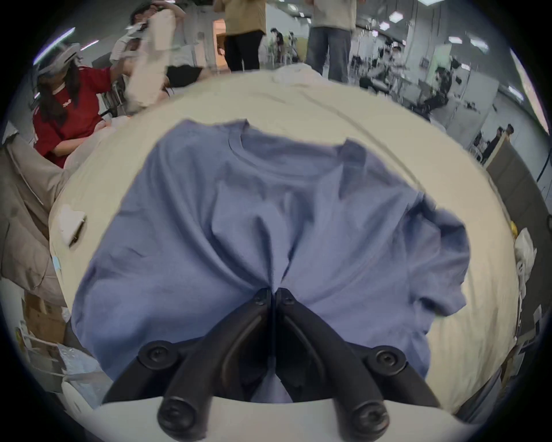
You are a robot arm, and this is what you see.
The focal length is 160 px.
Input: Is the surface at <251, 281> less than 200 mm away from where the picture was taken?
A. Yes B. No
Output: A
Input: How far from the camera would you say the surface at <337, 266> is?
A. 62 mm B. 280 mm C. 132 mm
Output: C
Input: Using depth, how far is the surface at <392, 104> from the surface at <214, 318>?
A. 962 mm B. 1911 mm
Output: A
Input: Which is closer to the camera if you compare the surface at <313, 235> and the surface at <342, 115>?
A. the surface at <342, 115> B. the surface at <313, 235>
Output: B
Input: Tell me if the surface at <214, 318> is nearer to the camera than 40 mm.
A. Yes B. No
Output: B
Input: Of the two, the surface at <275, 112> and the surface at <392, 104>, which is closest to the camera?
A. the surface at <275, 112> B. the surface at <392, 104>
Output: A
